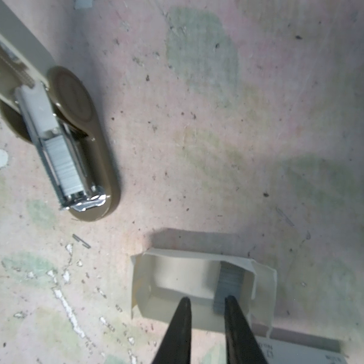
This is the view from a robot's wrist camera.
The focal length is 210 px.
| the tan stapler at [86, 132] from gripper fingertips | 9.4cm |
